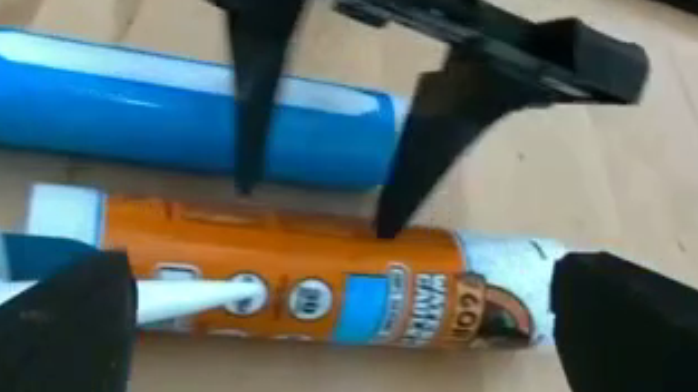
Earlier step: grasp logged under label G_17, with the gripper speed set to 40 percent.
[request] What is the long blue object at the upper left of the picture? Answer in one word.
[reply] Tube
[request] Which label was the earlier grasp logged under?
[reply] G_17
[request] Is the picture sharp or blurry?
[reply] It is somewhat blurry, so much of the printed text is hard to read.
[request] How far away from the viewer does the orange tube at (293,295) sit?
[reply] About 26.4 cm.
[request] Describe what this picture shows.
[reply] Black gripper parts are seen above an orange tube and a blue tube lying on a light wooden-looking surface, with a white nozzle at the lower left.
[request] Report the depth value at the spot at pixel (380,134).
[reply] About 32.6 cm.
